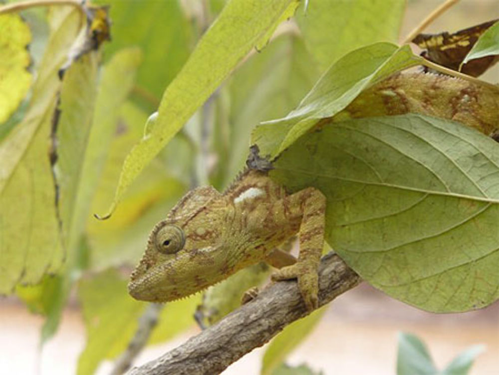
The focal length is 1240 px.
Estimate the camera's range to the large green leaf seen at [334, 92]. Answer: 404 mm
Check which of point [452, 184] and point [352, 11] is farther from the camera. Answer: point [352, 11]
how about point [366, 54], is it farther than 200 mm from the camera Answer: yes
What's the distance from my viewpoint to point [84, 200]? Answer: 570 mm
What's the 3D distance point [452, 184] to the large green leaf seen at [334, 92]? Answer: 49 mm
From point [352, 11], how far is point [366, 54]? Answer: 82 mm
